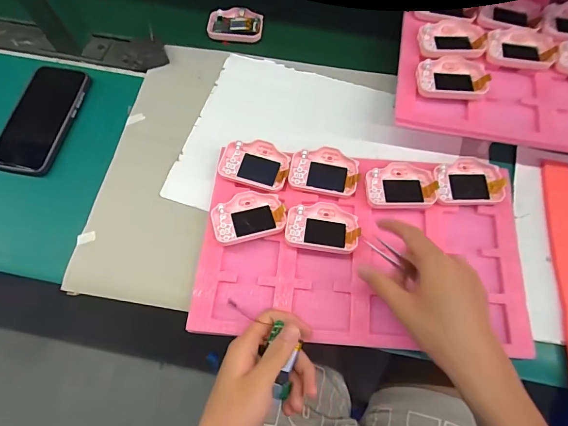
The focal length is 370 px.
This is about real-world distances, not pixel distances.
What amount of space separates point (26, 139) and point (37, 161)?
38 millimetres

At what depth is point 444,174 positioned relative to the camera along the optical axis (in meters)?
0.446

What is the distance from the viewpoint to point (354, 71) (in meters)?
0.535

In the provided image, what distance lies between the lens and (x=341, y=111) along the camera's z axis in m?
0.530

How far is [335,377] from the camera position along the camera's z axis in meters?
0.558

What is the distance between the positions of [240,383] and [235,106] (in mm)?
370

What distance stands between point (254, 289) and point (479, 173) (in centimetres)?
31.2

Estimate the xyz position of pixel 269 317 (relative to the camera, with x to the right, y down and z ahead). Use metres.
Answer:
(-0.014, 0.105, 0.370)

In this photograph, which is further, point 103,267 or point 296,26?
point 296,26

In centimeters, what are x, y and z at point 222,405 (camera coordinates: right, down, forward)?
(-5.3, 16.7, 32.1)

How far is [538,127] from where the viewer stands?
0.430 m

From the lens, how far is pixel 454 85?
449mm

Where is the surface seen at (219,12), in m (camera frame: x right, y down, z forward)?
(-0.102, -0.316, 0.583)

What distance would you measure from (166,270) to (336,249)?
205 millimetres

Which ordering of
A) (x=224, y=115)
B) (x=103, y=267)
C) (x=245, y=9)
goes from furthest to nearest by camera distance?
1. (x=245, y=9)
2. (x=224, y=115)
3. (x=103, y=267)

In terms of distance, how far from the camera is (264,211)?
44.8 centimetres

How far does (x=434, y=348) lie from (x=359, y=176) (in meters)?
0.215

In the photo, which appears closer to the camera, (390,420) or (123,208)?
(123,208)

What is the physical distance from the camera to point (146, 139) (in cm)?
50.5

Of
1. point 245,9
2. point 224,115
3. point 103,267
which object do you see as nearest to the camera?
point 103,267

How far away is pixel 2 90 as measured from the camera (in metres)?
0.524

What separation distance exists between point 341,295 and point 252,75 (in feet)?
1.111

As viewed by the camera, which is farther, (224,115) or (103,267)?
(224,115)
